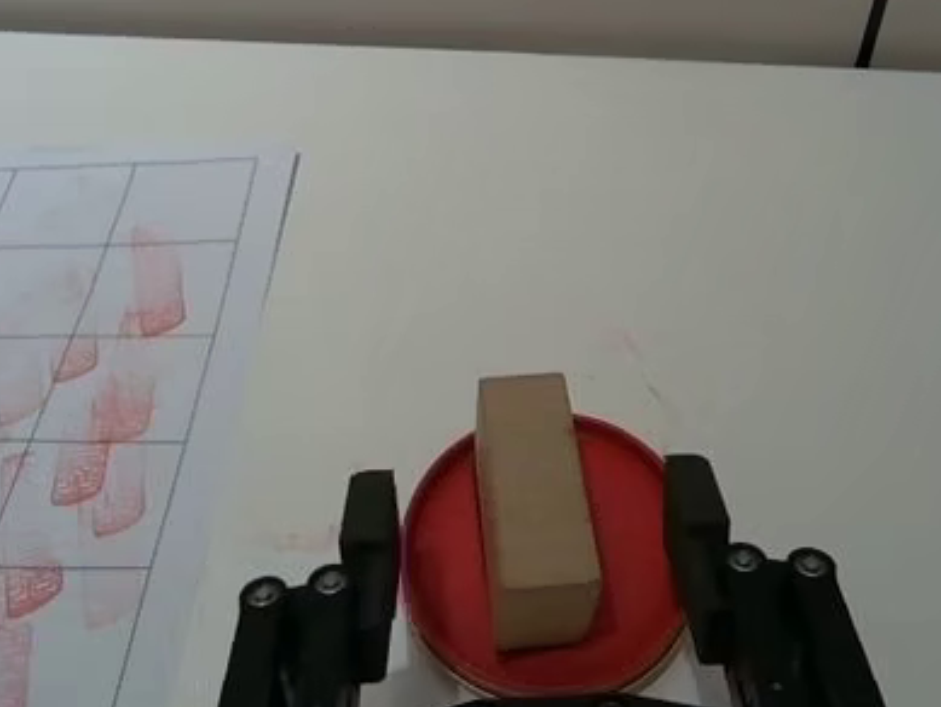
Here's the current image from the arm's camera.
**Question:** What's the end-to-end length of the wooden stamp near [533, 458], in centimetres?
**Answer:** 5.4 centimetres

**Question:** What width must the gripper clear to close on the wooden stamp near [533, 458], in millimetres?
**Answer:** 20 millimetres

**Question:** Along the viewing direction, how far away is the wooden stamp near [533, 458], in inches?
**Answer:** 7.2 inches

